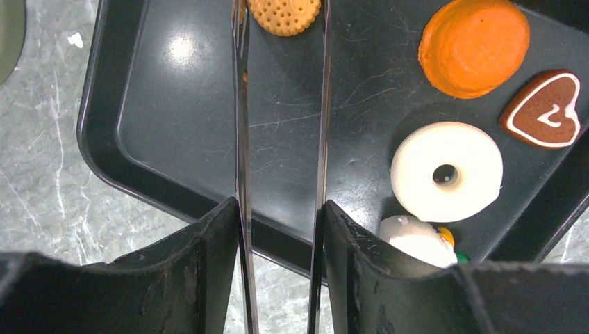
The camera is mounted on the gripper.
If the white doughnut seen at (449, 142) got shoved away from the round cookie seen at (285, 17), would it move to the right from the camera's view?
Yes

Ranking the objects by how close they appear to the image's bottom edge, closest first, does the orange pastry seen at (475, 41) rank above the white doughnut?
No

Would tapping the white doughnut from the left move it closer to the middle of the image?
No

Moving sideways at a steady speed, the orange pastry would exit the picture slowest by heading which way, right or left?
Left

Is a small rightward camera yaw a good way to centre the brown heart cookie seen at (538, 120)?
Yes

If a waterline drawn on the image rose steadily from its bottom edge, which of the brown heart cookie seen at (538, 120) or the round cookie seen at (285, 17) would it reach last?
The round cookie

